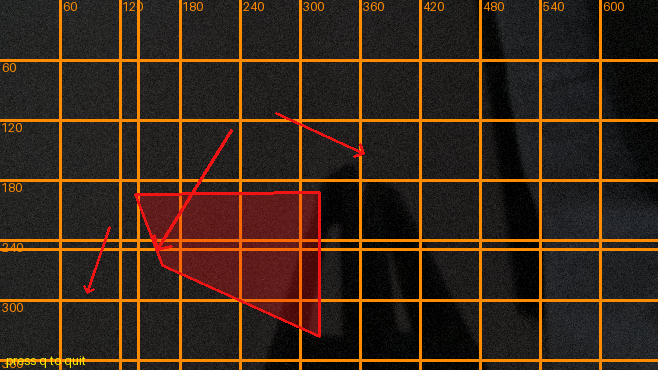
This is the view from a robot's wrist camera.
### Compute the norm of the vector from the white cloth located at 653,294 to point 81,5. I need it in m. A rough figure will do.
0.49

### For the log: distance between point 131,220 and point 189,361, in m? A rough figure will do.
0.10

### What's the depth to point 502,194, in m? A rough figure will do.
0.37

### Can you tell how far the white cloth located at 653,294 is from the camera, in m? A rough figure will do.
0.32

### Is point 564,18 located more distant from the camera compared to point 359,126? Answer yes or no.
yes

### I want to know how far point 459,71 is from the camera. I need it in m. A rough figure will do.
0.44

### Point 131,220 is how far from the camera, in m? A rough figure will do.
0.32

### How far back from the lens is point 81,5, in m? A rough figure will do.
0.44

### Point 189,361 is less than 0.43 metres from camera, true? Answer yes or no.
yes

